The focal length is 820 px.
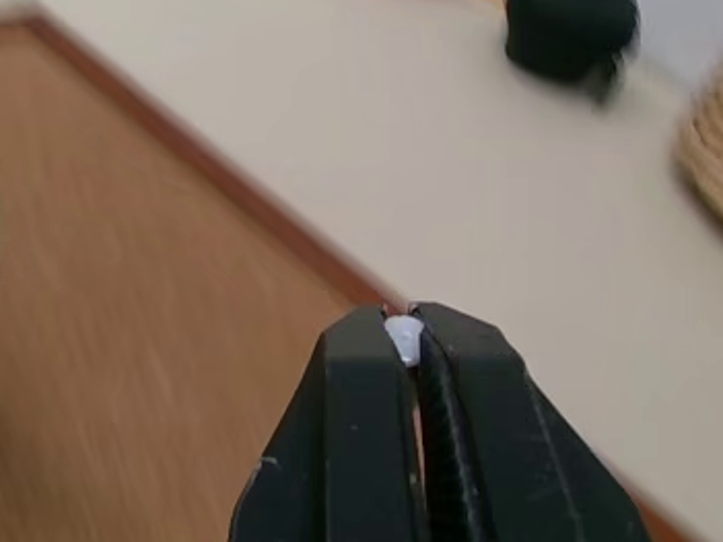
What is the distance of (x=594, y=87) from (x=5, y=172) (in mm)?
358

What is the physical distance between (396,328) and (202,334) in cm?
17.8

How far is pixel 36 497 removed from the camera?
198mm

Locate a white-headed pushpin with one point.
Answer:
[402,341]

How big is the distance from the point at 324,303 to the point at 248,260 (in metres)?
0.032

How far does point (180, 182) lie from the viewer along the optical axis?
1.027 ft

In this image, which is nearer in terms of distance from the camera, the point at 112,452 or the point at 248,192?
the point at 112,452

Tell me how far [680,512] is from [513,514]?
0.793 ft

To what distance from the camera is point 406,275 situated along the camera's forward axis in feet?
1.052

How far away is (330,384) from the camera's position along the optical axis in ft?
0.244

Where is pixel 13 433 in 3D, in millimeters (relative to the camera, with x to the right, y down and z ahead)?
(-93, 43, 209)

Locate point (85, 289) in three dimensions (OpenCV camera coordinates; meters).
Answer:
(-0.089, 0.006, 0.255)

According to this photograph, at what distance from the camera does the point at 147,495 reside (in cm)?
21.0

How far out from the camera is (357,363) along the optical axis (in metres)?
0.077

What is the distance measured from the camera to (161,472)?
21.7 cm

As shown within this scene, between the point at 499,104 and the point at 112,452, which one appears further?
the point at 499,104

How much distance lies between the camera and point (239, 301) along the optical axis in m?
0.275

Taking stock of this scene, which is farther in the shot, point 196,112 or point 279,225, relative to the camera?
point 196,112
